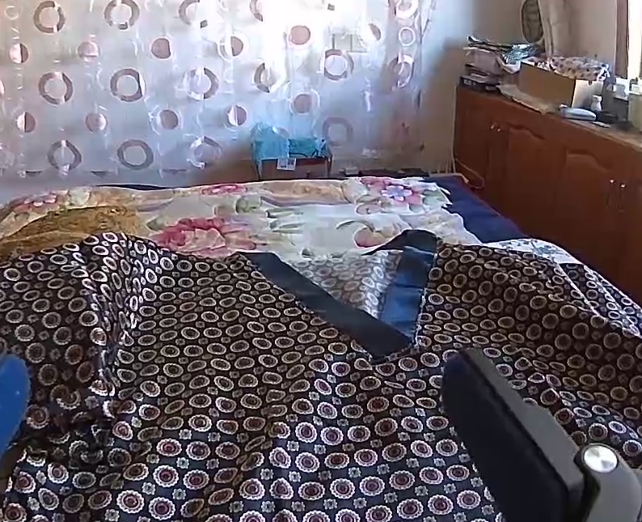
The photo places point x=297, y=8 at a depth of six feet.
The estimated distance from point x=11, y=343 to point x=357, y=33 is seven feet.
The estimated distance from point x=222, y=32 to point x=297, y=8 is one foot.
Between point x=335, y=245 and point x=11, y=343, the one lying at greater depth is point x=335, y=245.
